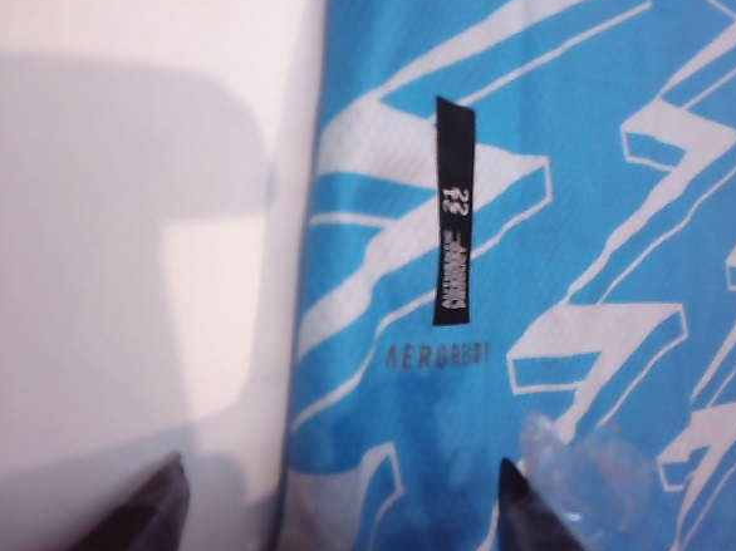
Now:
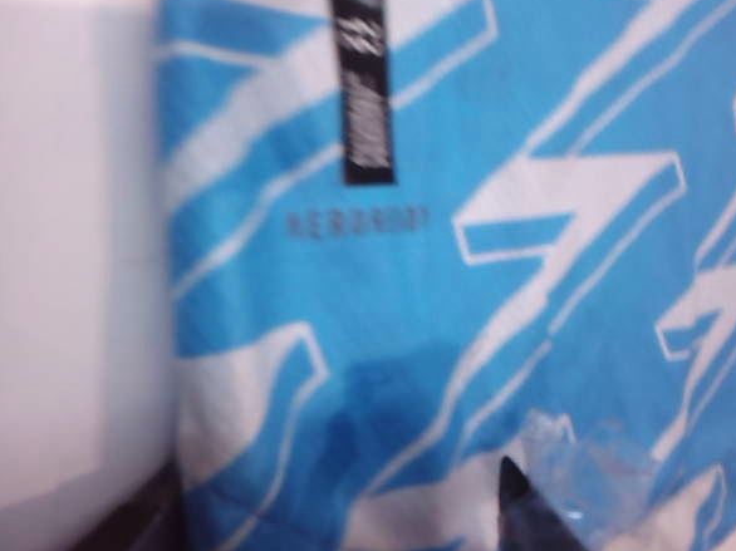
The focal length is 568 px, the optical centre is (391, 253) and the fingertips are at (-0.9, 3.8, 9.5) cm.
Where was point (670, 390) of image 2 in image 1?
[666, 520]
